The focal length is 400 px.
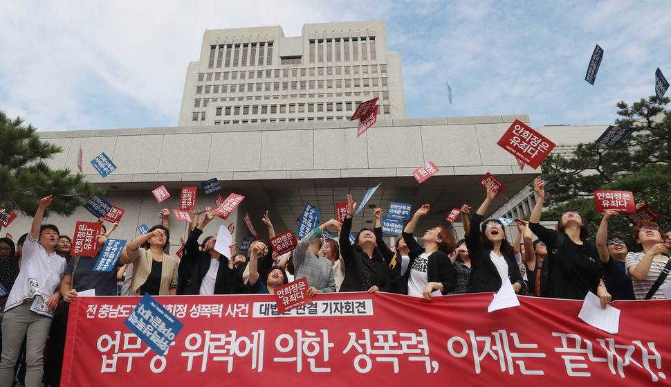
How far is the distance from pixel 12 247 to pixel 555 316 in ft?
19.7

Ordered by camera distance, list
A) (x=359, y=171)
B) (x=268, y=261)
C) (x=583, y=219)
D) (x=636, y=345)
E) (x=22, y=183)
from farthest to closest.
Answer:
(x=359, y=171), (x=22, y=183), (x=268, y=261), (x=583, y=219), (x=636, y=345)

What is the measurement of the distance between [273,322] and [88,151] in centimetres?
985

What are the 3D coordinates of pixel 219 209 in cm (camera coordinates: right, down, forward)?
(-171, 24, 594)

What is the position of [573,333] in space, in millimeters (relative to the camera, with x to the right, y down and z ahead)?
(1953, 1149, 3299)

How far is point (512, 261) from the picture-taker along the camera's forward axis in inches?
157

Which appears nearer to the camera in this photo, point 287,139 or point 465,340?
point 465,340

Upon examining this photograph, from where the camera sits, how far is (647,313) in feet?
10.9

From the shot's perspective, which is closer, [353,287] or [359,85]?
[353,287]

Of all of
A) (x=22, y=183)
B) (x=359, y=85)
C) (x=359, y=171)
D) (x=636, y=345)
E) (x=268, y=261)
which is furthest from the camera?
(x=359, y=85)

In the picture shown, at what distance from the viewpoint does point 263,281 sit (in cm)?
461

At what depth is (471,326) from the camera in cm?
338

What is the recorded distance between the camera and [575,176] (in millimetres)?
16859

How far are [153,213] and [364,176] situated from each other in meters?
5.79

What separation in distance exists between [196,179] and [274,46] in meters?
63.8

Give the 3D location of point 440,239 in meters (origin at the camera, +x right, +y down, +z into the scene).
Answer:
(1.08, 0.48, 4.11)

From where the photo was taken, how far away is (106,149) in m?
10.8

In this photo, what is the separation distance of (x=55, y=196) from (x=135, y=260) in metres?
3.96

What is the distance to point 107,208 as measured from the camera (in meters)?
6.73

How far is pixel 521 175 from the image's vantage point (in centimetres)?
1016

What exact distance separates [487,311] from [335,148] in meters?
7.59

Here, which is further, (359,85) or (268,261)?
(359,85)

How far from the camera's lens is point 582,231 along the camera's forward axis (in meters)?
3.77
